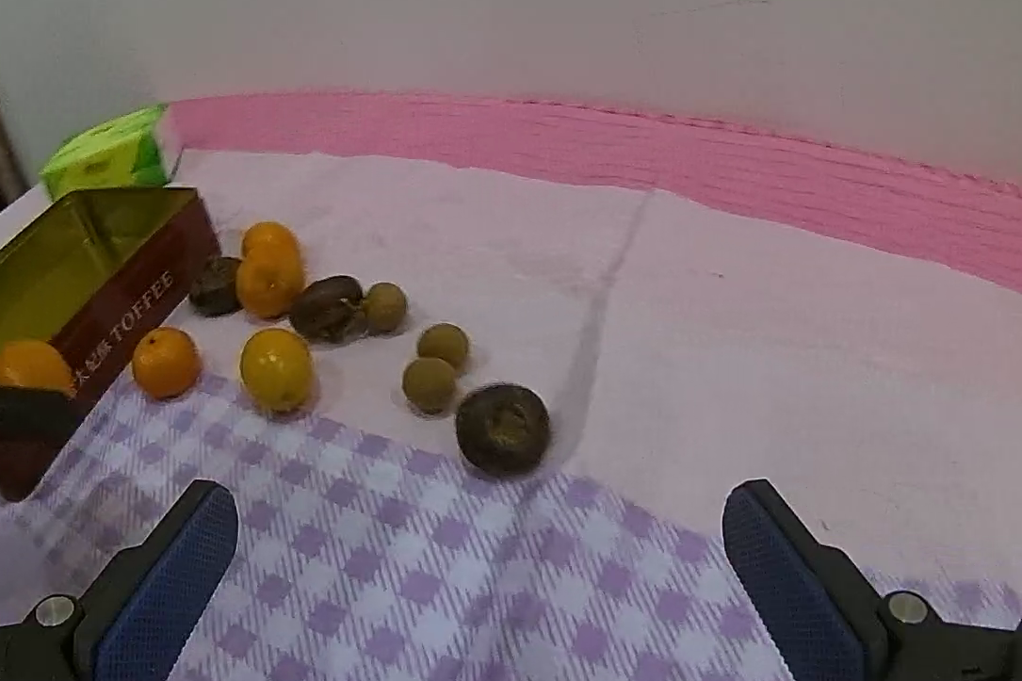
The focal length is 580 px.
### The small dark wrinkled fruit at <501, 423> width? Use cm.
approx. 3.9 centimetres

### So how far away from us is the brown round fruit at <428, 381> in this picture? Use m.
approx. 0.259 metres

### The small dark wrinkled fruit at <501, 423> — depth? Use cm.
approx. 23.2 centimetres

